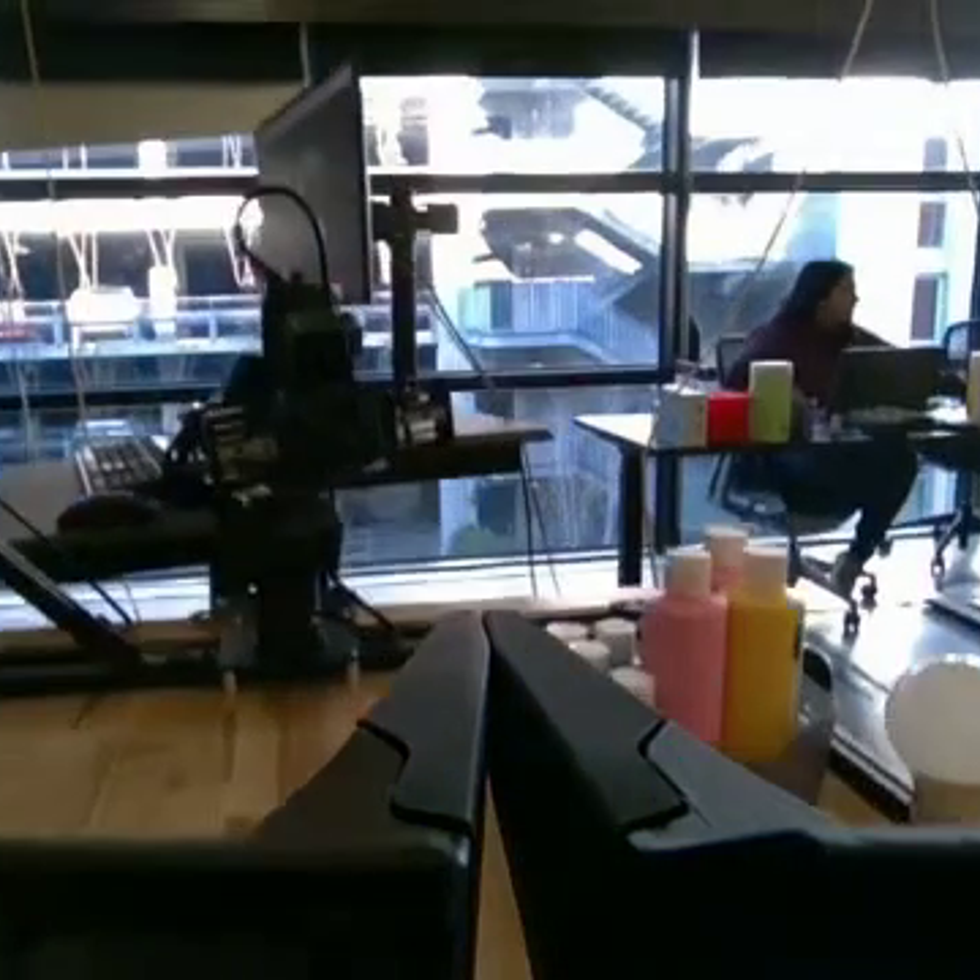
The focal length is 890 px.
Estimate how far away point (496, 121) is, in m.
3.48
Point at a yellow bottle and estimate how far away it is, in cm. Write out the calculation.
Position in the image: (760, 703)
Opposite edges: (729, 653), (799, 656)
Size in the image = sqrt((799 - 729)**2 + (656 - 653)**2) = 70 px
Real size ~ 4.3 cm
Distance from the camera = focal length * real size / size in the image = 890 * 4.3 / 70 = 54.7 cm
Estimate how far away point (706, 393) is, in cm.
240.0
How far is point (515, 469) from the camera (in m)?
1.29
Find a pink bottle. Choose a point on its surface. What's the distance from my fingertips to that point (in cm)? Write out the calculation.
Where the fingertips would meet: at (497, 639), depth ~ 10.9 cm
Pink bottle: at (681, 643), depth ~ 51.7 cm
Forward = object depth - fingertip depth = 51.7 - 10.9 = 40.8 cm
Right of the fingertips ~ 14.8 cm
Down from the fingertips ~ 7.2 cm
Total distance = sqrt(forward**2 + right**2 + down**2) = sqrt(40.8**2 + 14.8**2 + 7.2**2) = 44.0 cm
